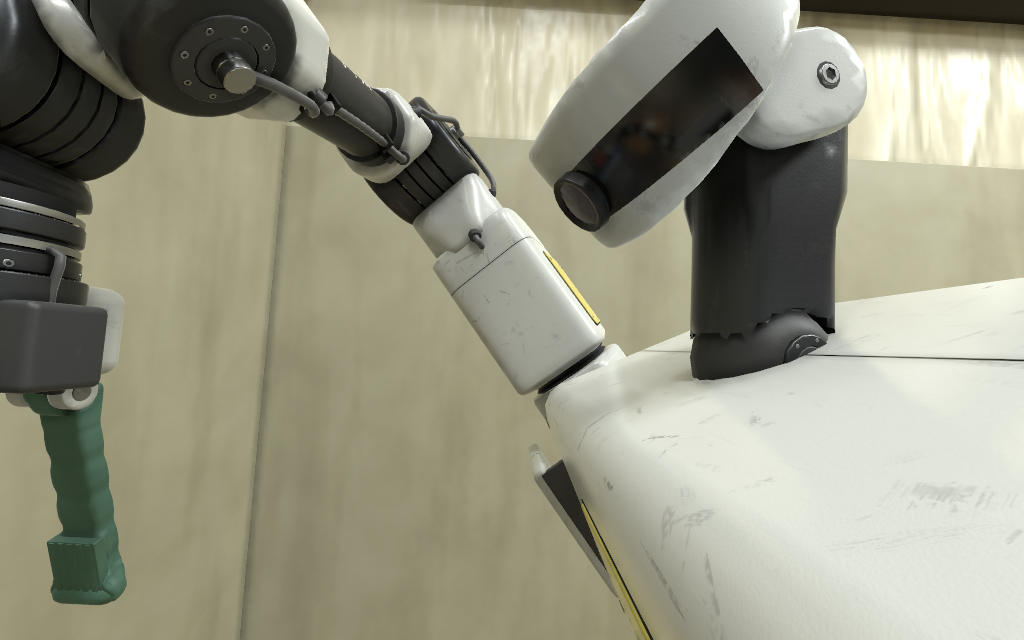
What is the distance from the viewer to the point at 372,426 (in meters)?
1.86

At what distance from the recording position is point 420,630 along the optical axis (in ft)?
5.93

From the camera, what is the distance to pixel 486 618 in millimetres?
1814

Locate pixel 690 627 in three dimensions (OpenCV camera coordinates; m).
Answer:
(0.029, 0.050, 0.068)

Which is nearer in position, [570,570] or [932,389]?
[932,389]

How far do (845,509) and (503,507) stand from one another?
1.96 metres

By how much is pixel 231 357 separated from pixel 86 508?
5.468 feet

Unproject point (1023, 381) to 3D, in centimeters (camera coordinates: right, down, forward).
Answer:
(9.2, 1.1, 7.6)

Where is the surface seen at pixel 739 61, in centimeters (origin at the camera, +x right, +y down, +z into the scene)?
(6.2, -7.1, 11.4)

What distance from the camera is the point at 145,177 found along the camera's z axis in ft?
3.99

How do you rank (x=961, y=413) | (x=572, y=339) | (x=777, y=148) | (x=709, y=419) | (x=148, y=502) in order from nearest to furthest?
(x=961, y=413) → (x=709, y=419) → (x=777, y=148) → (x=572, y=339) → (x=148, y=502)

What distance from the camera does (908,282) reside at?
1.94m

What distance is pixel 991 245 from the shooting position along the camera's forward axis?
195.8 centimetres

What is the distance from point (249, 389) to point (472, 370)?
3.091 feet

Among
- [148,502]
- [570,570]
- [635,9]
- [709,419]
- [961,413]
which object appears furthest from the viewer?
[635,9]

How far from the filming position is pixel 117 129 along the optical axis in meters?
0.20

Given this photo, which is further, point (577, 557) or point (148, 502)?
point (577, 557)

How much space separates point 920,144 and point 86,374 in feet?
9.66

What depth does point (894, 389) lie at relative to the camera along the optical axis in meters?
0.09

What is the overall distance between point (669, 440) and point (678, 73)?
4.01 inches

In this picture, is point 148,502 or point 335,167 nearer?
point 148,502

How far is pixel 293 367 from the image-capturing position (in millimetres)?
1872

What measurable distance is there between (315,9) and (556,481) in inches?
98.53
